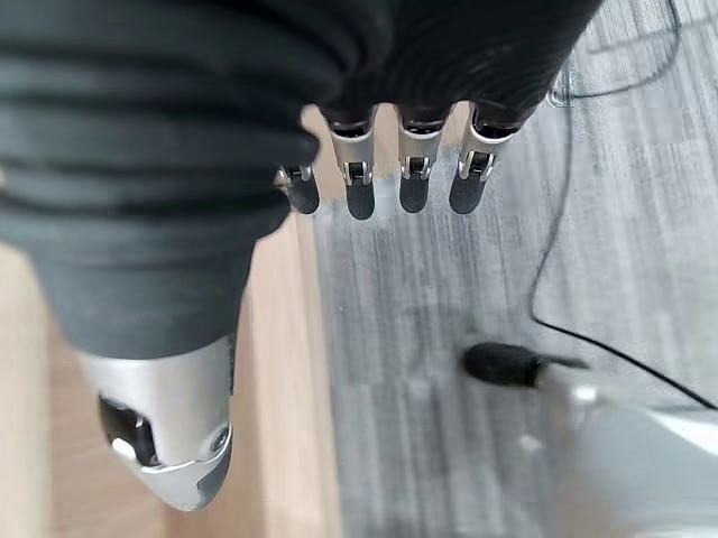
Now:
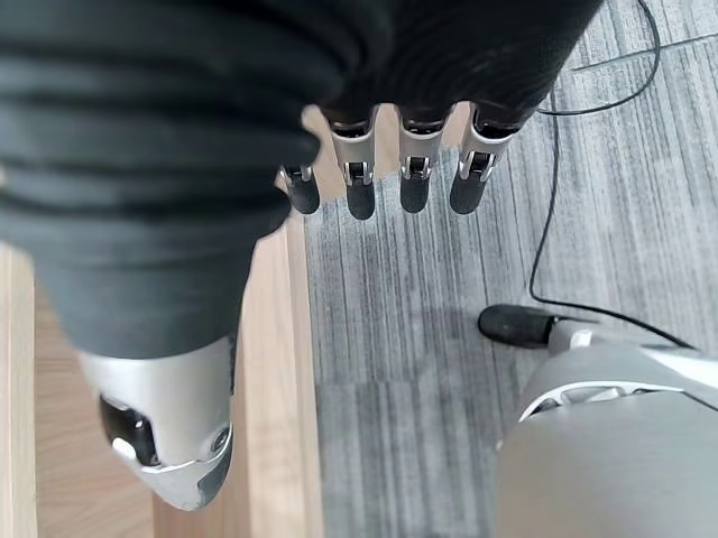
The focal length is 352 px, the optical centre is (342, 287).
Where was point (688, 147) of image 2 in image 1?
[712, 127]
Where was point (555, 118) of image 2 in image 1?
[573, 100]
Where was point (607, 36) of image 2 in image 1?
[624, 16]
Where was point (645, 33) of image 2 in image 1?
[664, 12]
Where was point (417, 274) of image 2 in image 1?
[433, 269]
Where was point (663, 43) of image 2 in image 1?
[683, 22]
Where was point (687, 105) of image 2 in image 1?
[710, 85]
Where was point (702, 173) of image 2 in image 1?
out of view
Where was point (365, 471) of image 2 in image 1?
[384, 473]
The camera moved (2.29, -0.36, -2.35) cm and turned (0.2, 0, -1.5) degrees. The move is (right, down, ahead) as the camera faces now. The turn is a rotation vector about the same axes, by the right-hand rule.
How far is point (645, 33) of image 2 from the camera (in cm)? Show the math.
In image 1: (664, 12)
Lens distortion: too large to triangulate
Estimated depth ≈ 55.7 cm
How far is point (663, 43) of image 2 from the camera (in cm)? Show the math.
In image 1: (683, 22)
Lens distortion: too large to triangulate
Estimated depth ≈ 54.8 cm
